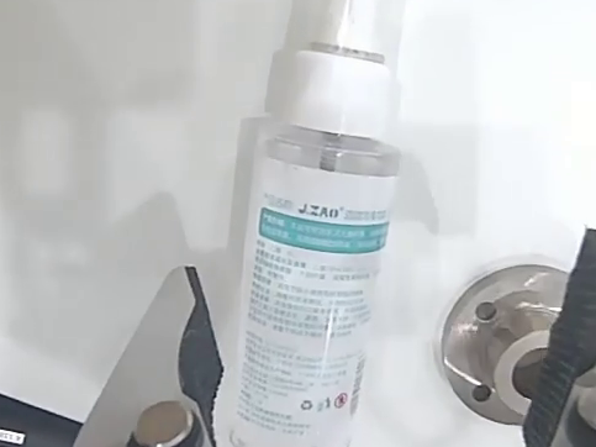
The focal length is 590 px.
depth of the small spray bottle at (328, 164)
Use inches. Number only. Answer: 6.1
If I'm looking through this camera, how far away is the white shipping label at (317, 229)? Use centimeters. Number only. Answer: 15.8
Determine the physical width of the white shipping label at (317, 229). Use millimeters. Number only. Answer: 36
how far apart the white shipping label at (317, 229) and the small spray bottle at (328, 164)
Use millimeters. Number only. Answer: 17
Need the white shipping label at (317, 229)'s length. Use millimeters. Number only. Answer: 81
